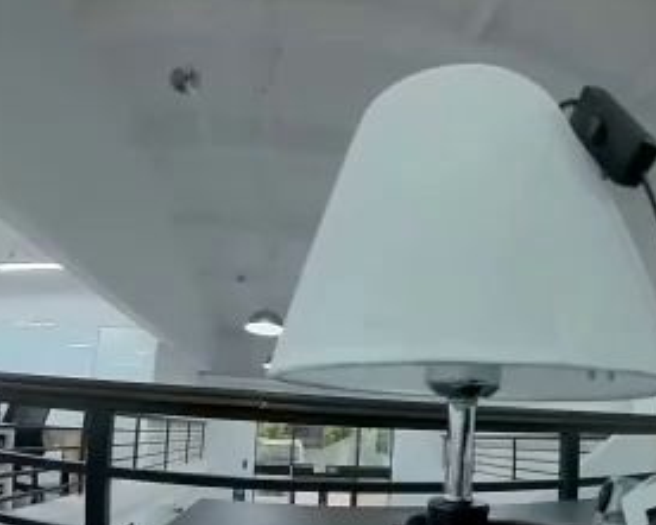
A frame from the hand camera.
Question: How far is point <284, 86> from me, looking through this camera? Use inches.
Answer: 126.8 in

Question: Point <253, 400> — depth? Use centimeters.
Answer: 86.6 cm

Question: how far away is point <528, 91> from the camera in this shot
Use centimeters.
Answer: 17.9 cm

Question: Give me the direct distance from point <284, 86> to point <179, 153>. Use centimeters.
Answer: 140.0 cm

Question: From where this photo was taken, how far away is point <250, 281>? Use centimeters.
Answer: 638.0 cm

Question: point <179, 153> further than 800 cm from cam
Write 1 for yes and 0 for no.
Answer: 0

